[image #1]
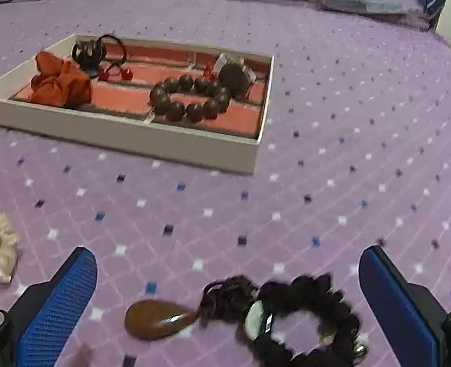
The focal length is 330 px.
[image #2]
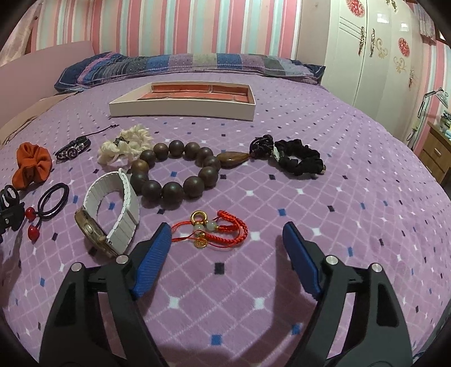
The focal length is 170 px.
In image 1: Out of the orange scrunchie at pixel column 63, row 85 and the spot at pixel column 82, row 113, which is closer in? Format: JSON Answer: {"answer": "spot at pixel column 82, row 113"}
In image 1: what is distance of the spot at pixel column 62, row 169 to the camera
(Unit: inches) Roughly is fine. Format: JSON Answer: {"answer_in": 11}
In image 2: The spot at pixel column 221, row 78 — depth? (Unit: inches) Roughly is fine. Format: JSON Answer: {"answer_in": 30}
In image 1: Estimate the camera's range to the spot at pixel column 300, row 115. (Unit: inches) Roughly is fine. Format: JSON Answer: {"answer_in": 15}
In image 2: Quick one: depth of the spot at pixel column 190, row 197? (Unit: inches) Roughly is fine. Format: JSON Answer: {"answer_in": 6}
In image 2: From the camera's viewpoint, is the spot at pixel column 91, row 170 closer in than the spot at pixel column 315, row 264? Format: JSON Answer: {"answer": false}
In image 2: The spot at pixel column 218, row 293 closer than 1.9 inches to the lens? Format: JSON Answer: {"answer": false}
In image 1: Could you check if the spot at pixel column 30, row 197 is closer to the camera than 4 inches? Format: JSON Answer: {"answer": false}
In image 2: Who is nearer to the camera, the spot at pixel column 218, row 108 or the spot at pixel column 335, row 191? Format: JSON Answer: {"answer": "spot at pixel column 335, row 191"}
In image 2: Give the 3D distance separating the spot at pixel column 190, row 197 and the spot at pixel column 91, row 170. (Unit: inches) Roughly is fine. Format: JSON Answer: {"answer_in": 6}
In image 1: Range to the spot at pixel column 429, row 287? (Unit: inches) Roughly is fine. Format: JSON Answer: {"answer_in": 8}
